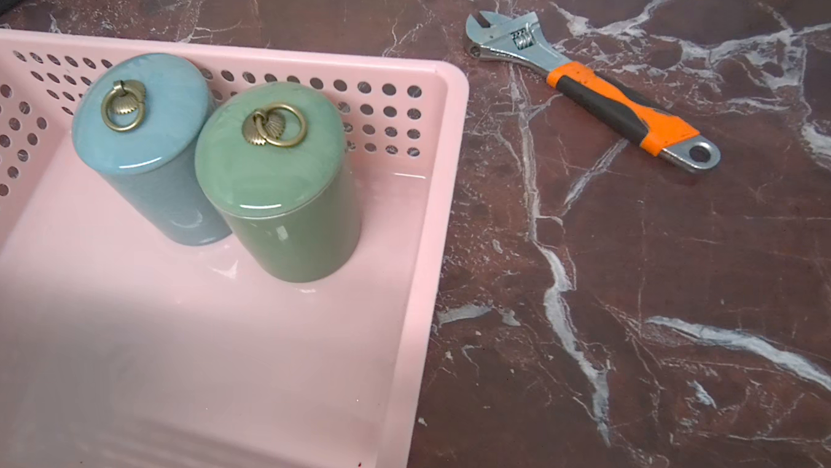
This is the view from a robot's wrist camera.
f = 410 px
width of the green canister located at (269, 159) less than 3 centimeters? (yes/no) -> no
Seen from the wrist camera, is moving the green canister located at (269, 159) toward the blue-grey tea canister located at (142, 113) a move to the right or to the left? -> left
